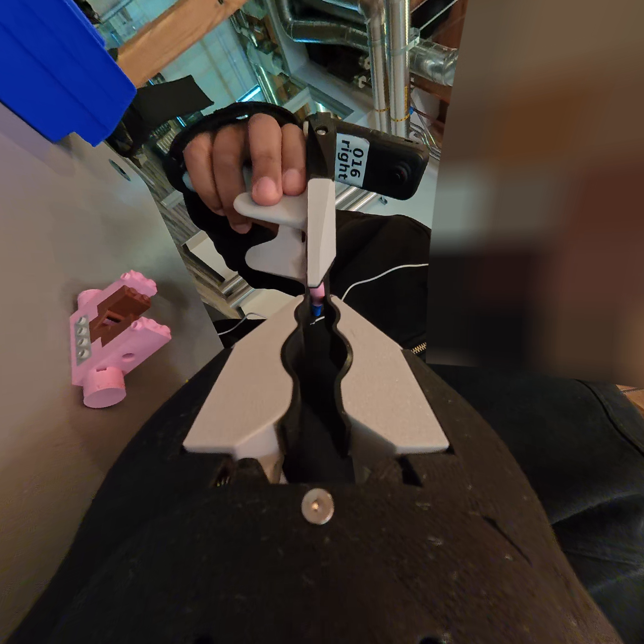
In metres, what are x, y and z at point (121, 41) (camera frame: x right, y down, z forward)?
(-2.663, -3.717, 3.584)

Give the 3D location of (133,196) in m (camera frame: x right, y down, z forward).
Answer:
(-0.271, -0.181, 0.389)

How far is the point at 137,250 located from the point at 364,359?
0.301m

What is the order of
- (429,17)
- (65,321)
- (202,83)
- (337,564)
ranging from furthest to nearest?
(202,83), (429,17), (65,321), (337,564)

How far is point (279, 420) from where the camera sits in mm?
70

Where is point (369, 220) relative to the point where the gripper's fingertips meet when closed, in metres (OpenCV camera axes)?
(0.072, -0.139, 0.255)

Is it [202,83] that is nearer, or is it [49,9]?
[49,9]

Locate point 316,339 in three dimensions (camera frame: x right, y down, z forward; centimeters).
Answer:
(-0.6, 2.1, 31.0)

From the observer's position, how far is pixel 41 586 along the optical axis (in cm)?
8.1

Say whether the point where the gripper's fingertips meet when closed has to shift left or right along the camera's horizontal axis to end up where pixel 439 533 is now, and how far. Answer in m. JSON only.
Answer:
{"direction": "right", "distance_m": 0.020}

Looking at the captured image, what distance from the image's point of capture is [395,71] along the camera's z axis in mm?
2187

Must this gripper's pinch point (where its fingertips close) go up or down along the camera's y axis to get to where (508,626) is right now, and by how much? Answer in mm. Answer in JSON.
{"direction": "down", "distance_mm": 57}

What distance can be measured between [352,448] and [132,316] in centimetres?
12.8

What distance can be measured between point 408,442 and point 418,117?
12.265 feet

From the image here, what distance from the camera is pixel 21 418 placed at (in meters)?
0.104

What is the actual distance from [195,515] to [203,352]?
235 millimetres

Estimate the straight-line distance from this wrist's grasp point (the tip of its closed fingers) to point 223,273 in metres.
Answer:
3.466

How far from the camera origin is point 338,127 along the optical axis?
0.723 ft

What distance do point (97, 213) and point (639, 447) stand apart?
1.741 ft

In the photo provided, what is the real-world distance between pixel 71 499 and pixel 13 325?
8.4 centimetres

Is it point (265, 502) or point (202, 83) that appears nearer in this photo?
point (265, 502)

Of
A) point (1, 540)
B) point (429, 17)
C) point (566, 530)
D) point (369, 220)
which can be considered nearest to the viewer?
point (1, 540)

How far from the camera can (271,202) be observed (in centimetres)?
15.7

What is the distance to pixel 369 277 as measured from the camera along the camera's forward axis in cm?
35.5

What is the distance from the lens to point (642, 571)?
20.0 centimetres

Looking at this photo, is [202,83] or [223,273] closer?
[223,273]

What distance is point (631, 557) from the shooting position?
20.1cm
